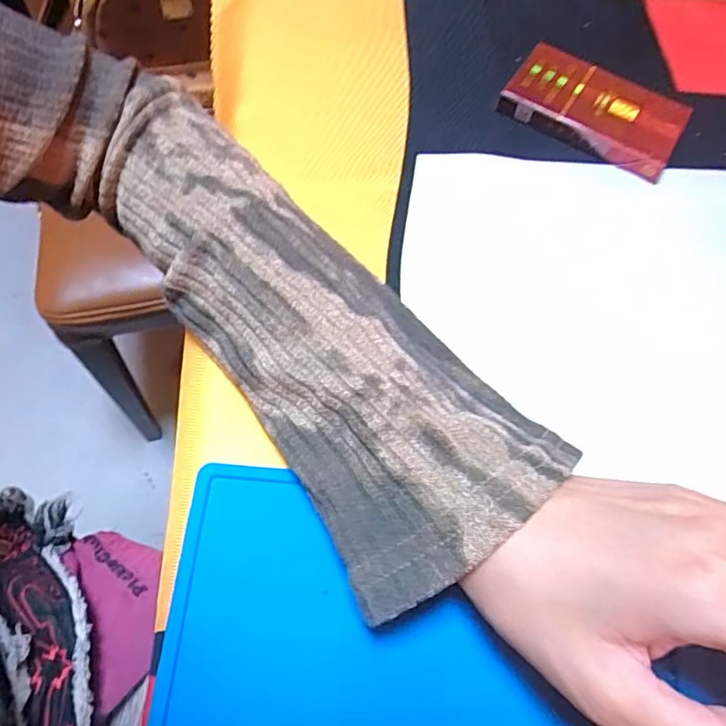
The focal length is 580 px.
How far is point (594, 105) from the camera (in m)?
0.334
